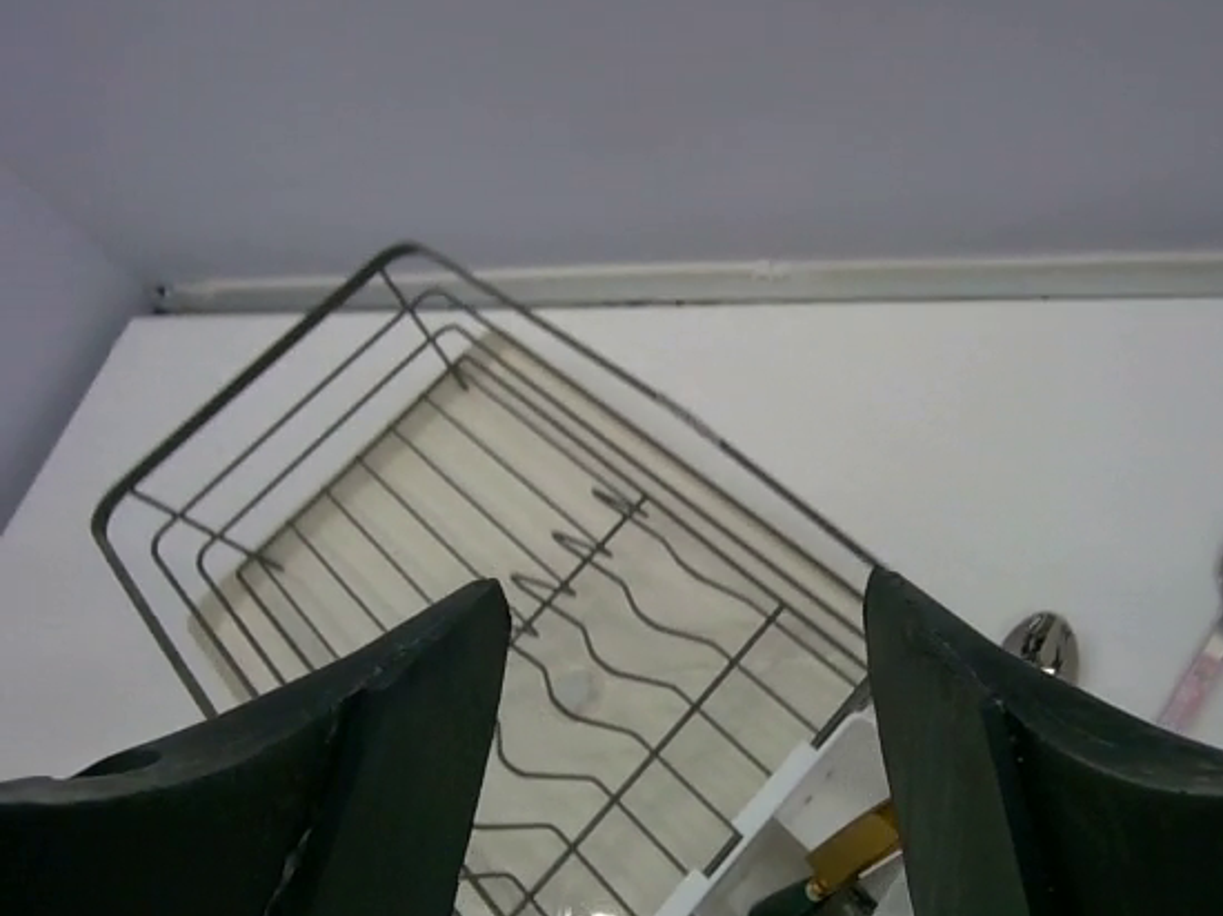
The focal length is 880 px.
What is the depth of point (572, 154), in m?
0.59
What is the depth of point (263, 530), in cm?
59.2
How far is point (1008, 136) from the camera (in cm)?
51.7
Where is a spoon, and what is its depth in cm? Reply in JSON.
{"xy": [1046, 641], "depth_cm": 44.2}
